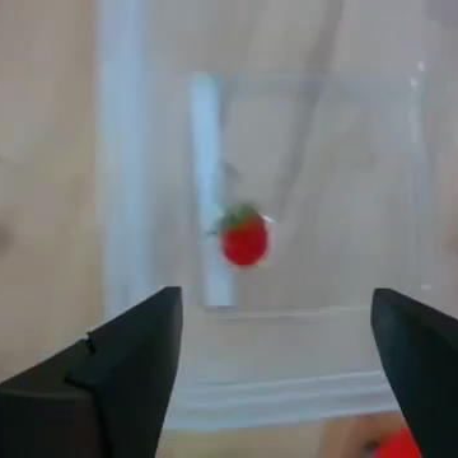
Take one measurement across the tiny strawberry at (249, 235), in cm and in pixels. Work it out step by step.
Physical size ≈ 2.3 cm
Endpoints: (218, 235), (269, 235)
Apparent size = 269 - 218 = 51 px
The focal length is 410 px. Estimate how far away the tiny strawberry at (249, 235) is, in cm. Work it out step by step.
Distance from the camera = focal length × physical size / apparent size = 410 × 2.3 / 51 = 18.5 cm
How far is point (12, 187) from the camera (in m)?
0.191
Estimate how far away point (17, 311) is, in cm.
18.7
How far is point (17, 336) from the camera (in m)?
0.186
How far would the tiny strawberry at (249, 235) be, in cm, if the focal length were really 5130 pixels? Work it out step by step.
Distance from the camera = focal length × physical size / apparent size = 5130 × 2.3 / 51 = 231.4 cm
